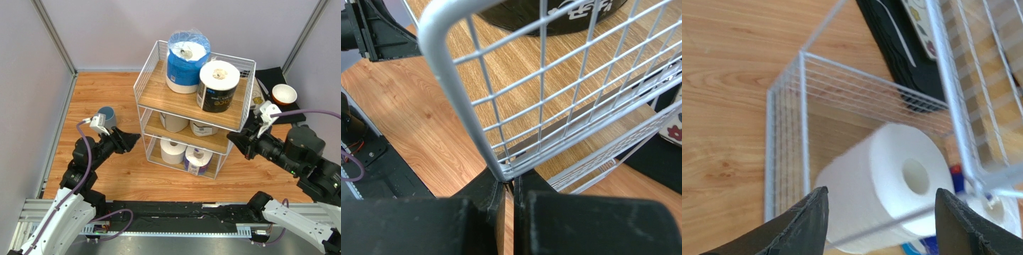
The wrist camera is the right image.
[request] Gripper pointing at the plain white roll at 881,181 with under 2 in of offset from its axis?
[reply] no
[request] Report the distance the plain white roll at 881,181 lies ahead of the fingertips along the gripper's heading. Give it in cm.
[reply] ~7.3 cm
